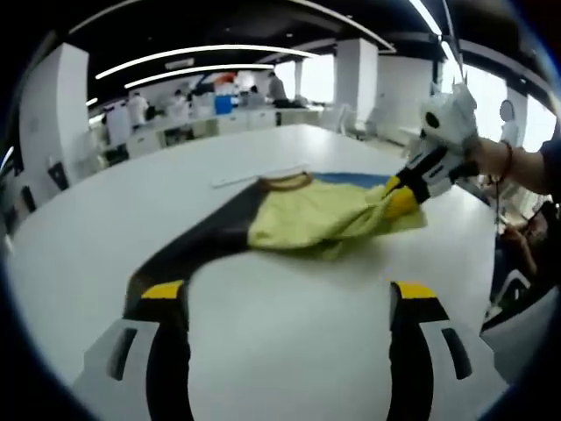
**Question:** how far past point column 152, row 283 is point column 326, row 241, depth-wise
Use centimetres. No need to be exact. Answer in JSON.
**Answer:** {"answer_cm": 9}

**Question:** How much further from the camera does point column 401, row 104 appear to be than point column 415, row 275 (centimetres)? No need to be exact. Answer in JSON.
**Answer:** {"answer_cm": 330}

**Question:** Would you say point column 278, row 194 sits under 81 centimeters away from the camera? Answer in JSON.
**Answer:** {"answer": true}

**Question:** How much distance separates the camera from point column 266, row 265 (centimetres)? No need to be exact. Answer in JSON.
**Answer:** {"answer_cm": 24}

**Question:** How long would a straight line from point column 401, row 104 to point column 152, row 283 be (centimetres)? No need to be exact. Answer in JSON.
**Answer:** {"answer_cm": 522}

